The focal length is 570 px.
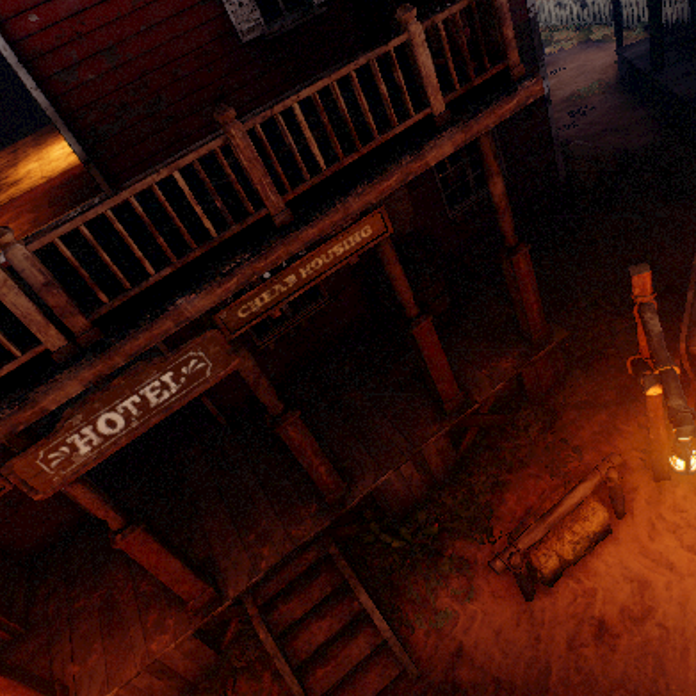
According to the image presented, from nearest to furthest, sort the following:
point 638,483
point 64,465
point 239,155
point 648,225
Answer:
point 239,155, point 64,465, point 638,483, point 648,225

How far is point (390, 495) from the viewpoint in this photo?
7928 millimetres

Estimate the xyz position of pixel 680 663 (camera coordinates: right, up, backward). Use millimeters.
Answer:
(3377, -3155, -5840)

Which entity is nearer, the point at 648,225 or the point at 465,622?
the point at 465,622

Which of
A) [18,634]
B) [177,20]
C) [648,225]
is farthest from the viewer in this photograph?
[648,225]

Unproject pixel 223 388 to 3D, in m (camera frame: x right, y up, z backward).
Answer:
(-1.98, -0.62, -9.42)

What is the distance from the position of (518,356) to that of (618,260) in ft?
12.1

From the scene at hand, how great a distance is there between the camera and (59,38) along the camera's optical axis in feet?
20.8

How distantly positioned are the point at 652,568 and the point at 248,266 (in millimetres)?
5616

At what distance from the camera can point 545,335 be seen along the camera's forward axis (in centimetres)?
818

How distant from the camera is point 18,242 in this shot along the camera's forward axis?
4345 millimetres

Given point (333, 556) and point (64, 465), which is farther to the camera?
point (333, 556)

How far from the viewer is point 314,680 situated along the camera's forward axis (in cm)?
692

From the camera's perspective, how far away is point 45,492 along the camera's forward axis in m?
5.18

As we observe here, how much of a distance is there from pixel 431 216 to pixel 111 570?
7285 mm

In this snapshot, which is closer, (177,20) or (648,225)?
(177,20)

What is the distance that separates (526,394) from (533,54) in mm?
5767

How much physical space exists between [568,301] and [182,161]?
24.7 feet

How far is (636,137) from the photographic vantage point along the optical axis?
12792 mm

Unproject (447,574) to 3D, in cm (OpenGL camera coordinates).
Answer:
(129, -283, -742)

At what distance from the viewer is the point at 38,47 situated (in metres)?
6.30

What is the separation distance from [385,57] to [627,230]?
19.4 ft

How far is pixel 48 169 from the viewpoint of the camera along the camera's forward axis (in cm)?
995
